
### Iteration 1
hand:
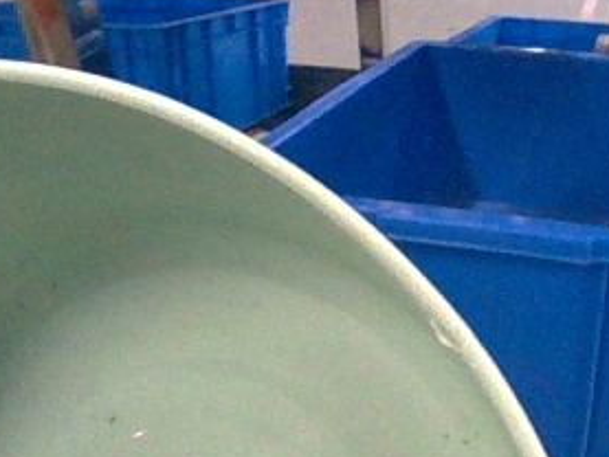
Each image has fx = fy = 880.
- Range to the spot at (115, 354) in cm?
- Approximately 12.3 centimetres
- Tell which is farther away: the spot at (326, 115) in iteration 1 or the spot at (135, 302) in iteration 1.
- The spot at (326, 115) in iteration 1
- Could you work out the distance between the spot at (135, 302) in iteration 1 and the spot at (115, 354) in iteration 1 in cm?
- Approximately 0.9 centimetres

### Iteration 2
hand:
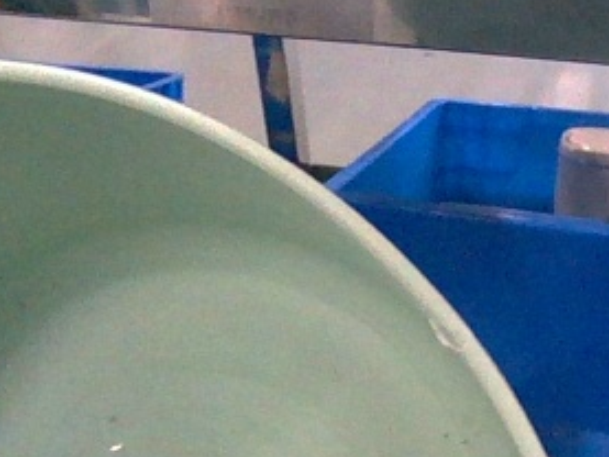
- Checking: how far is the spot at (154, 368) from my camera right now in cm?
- Approximately 12.1 centimetres
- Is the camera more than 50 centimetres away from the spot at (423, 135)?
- Yes
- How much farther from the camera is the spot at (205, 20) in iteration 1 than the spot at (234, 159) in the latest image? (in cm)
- 110.6 centimetres
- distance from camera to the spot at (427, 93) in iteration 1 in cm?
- Approximately 92.6 centimetres

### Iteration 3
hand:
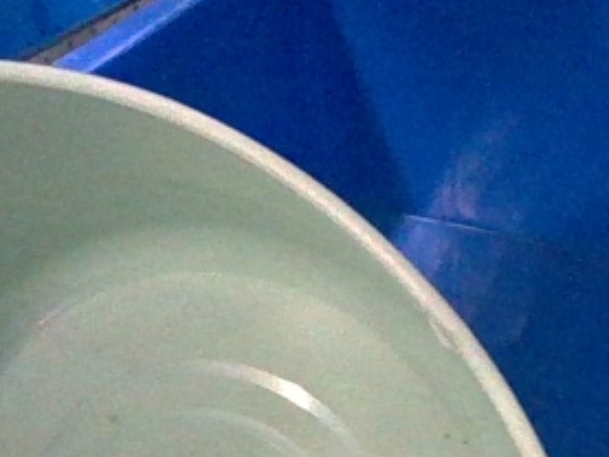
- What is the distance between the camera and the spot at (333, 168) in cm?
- Approximately 55.4 centimetres
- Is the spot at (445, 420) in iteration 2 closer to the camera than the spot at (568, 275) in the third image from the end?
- Yes
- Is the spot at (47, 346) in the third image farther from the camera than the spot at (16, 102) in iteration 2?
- Yes

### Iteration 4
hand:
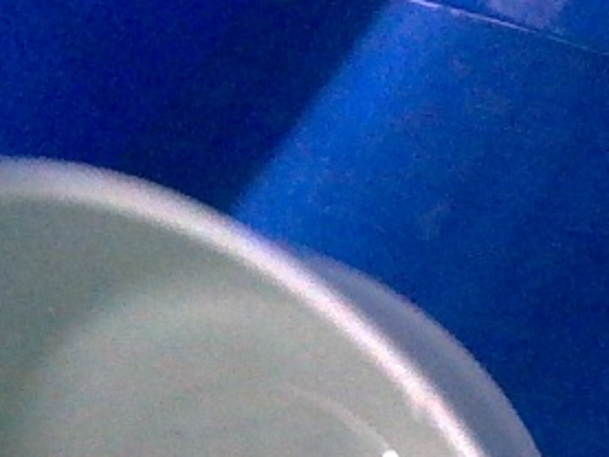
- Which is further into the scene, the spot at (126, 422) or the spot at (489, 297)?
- The spot at (489, 297)
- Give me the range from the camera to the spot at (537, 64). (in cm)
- Approximately 36.3 centimetres
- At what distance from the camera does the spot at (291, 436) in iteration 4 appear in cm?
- Approximately 13.5 centimetres
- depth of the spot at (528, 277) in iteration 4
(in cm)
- Approximately 30.2 centimetres
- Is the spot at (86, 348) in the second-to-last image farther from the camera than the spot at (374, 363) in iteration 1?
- Yes
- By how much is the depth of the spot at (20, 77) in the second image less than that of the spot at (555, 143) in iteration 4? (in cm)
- 25.6 centimetres
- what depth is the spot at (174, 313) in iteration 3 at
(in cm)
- Approximately 11.8 centimetres
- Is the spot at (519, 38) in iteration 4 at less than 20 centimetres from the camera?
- No
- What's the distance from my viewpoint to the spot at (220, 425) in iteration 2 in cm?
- Approximately 11.9 centimetres
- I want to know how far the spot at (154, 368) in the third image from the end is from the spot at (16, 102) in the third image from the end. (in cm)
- Approximately 4.7 centimetres
